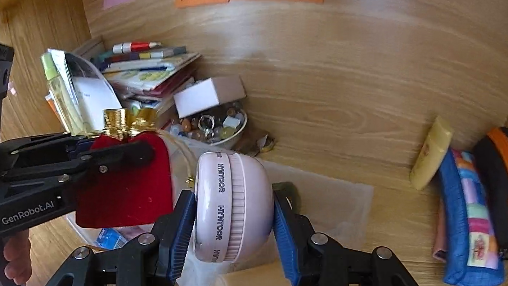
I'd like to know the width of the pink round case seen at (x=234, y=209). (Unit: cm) 3.5 centimetres
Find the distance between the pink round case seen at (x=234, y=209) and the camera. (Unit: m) 0.095 metres
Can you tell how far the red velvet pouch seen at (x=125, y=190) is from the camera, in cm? 13.5 centimetres
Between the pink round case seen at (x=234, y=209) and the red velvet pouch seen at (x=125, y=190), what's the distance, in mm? 82 millimetres
